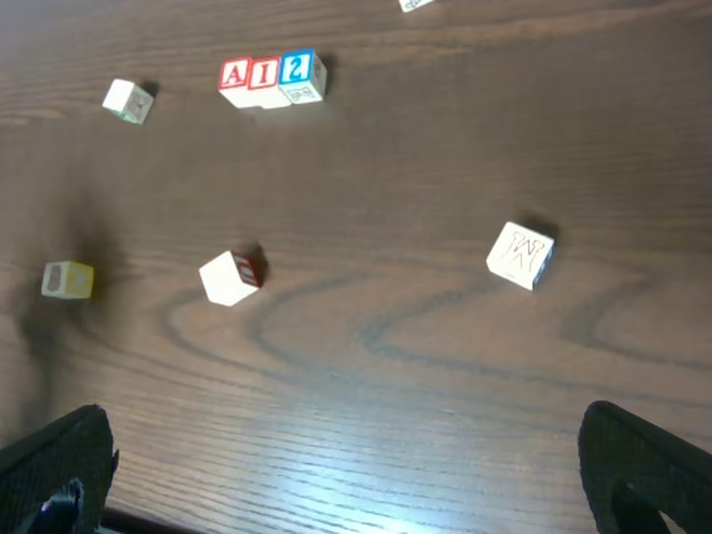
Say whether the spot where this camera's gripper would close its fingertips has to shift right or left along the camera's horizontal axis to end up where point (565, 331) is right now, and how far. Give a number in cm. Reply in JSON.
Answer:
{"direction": "right", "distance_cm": 13.3}

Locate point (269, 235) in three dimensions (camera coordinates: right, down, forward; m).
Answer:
(-0.071, -0.026, 0.393)

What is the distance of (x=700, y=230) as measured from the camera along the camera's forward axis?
0.949 ft

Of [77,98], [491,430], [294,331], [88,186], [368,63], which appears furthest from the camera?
[77,98]

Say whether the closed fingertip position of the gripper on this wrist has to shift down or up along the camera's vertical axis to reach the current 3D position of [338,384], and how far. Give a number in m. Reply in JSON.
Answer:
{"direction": "down", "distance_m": 0.050}

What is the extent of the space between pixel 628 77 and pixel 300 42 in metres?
0.265

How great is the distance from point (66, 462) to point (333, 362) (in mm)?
275

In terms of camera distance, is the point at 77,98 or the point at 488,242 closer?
the point at 488,242

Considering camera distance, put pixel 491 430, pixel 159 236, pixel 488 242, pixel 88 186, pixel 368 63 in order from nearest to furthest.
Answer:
pixel 491 430 → pixel 488 242 → pixel 368 63 → pixel 159 236 → pixel 88 186

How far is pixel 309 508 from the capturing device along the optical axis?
33.0cm

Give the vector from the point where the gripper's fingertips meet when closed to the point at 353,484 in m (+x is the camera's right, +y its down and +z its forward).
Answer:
(0.002, 0.112, 0.229)

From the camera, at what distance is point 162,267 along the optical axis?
424 mm

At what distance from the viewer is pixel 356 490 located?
1.058 feet

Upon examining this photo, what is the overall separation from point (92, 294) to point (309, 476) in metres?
0.272

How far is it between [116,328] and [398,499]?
286mm

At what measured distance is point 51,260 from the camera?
1.565 feet

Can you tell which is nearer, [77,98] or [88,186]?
[88,186]

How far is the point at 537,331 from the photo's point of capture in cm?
30.7

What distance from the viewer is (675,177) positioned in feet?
0.986

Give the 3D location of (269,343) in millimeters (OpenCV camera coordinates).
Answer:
(-67, 59, 370)

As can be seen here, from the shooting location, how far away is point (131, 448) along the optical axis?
39.2 centimetres

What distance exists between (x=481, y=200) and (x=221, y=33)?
0.314m

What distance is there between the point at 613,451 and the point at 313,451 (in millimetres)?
283

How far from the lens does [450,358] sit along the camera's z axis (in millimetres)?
322

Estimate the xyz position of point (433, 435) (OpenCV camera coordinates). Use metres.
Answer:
(0.050, 0.109, 0.314)

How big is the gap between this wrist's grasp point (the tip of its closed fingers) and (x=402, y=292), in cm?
25.2

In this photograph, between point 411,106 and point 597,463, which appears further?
point 411,106
